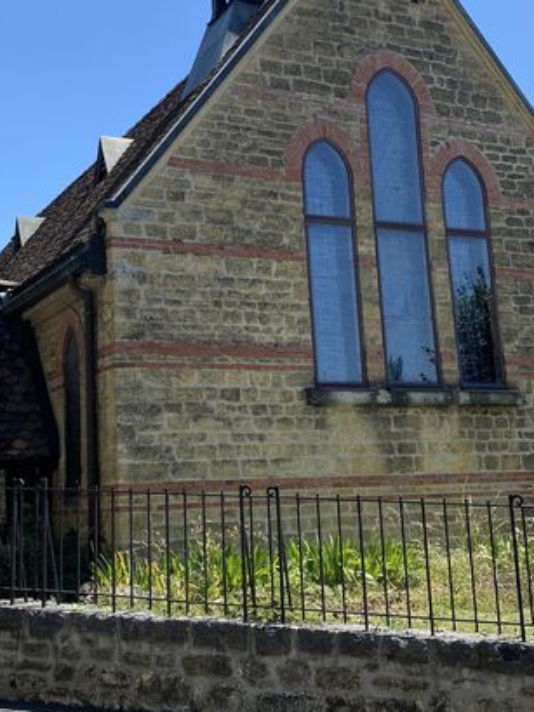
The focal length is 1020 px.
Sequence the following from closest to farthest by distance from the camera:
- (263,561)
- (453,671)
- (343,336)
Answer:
(453,671), (263,561), (343,336)

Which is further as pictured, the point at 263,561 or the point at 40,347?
the point at 40,347

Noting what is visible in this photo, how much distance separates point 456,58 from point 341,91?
92.2 inches

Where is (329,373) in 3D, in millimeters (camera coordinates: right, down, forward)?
(855, 231, 14044)

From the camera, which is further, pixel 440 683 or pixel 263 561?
pixel 263 561

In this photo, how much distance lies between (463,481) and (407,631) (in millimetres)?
6962

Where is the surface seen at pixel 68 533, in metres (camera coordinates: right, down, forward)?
(-2.62, 2.34, 13.44)

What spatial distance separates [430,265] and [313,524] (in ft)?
14.0

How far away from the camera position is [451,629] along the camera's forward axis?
27.1 ft

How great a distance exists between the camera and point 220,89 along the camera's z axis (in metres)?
13.8

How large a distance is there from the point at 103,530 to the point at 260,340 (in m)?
3.18

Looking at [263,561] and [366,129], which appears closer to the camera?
[263,561]

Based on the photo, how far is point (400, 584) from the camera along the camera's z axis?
11236mm

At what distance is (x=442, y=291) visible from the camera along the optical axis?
15.2 metres

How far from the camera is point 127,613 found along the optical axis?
28.1 ft

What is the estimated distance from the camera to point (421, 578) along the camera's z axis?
1186 centimetres

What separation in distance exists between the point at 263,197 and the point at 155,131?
2.97 metres

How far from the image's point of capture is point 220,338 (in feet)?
43.4

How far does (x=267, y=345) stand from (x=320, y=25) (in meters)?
4.96

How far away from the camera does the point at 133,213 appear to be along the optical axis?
12.9 m

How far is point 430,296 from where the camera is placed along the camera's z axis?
15.1m

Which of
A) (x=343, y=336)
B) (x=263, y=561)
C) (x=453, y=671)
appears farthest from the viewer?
(x=343, y=336)

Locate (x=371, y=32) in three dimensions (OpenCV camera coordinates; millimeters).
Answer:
(1586, -4908, 15265)
